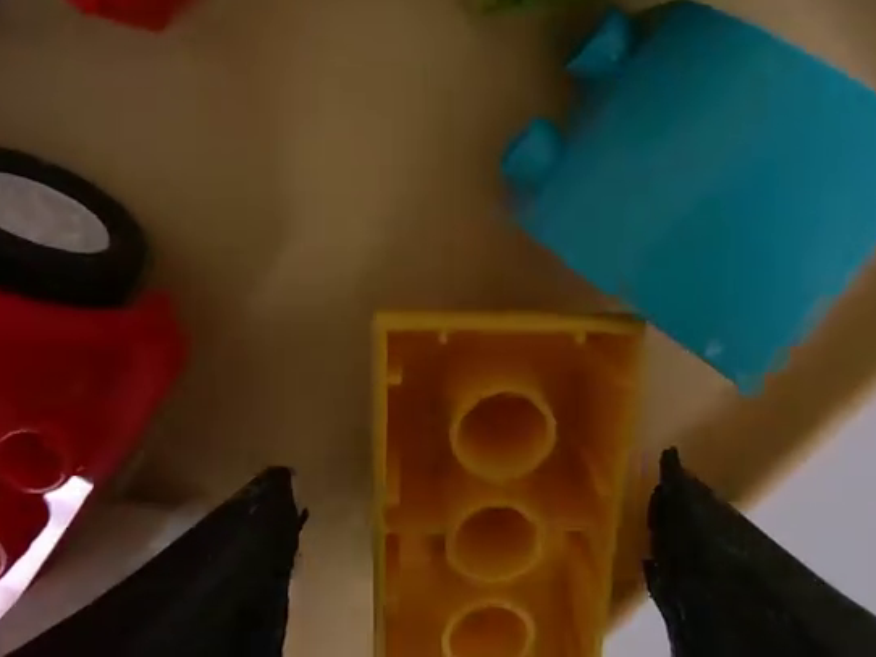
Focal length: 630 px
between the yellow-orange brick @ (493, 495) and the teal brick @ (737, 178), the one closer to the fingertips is the yellow-orange brick.
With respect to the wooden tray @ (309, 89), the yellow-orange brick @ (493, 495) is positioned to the right in the frame.
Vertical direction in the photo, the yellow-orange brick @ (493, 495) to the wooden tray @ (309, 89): up.
